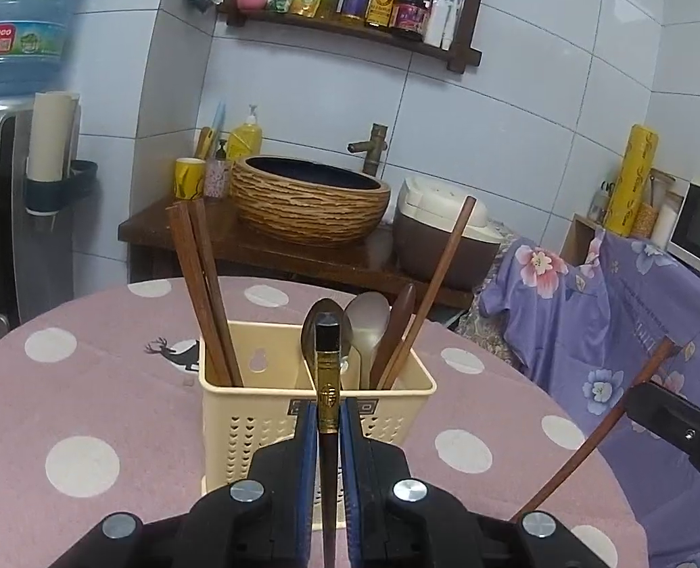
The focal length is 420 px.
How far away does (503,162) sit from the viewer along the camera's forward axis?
1222 mm

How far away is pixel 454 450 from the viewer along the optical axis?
41.6cm

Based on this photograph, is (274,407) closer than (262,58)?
Yes

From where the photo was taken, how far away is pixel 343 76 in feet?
3.64

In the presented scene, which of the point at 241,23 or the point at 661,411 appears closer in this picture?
the point at 661,411

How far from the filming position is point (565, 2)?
3.249 ft

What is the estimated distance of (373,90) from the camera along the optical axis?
112.9 cm

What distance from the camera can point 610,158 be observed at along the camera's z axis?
3.950 feet

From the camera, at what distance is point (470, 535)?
6.2cm

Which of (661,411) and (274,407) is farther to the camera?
(274,407)

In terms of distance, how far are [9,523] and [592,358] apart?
45.65 inches

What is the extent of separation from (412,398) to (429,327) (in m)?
0.45

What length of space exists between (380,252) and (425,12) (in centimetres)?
68.6

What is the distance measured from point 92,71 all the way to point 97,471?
84.8 centimetres

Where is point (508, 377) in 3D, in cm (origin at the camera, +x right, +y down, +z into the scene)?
(24.0, 13.9, 58.4)

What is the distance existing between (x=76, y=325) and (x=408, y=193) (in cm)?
65.3

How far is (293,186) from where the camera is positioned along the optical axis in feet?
2.65

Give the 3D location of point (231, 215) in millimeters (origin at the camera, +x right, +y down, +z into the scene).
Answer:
(-287, -169, 977)

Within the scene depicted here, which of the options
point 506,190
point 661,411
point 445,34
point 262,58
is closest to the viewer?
point 661,411

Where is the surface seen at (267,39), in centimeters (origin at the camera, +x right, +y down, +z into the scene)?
(-23.2, -72.4, 105.2)

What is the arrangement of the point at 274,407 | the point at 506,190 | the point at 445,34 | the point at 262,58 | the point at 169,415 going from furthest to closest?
the point at 506,190, the point at 262,58, the point at 445,34, the point at 169,415, the point at 274,407

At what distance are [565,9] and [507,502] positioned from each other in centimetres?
140.9

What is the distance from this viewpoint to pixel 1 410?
282 mm
